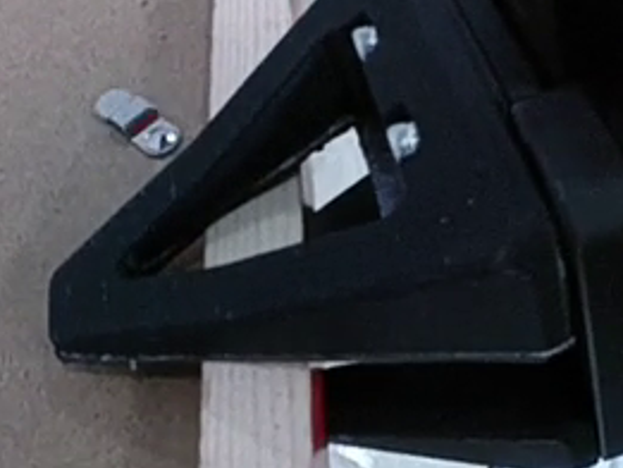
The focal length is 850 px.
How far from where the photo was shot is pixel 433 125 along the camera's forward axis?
3.99 inches

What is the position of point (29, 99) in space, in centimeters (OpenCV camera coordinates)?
(-5.7, -2.9, 16.7)

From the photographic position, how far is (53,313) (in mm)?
128

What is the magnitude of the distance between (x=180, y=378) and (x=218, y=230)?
0.024 meters

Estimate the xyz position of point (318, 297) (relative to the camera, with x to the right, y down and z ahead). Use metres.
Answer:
(0.001, 0.008, 0.102)

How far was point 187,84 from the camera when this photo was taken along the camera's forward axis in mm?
160

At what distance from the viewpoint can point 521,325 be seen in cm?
9.4

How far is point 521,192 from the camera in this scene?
0.091m

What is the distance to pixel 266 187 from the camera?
0.436 ft

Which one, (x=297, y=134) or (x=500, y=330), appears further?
(x=297, y=134)

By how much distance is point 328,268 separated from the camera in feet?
0.336

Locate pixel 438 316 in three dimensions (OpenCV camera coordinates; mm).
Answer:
(15, 9, 98)

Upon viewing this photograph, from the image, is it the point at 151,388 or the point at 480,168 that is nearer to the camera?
the point at 480,168

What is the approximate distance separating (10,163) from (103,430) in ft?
0.204

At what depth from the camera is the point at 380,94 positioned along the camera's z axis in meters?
0.108

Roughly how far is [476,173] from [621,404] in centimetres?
4.2

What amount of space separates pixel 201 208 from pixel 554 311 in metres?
0.059

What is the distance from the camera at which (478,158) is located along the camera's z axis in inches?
3.78

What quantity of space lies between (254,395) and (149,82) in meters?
0.076

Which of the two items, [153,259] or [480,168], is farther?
[153,259]

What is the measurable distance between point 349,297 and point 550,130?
3.1 centimetres
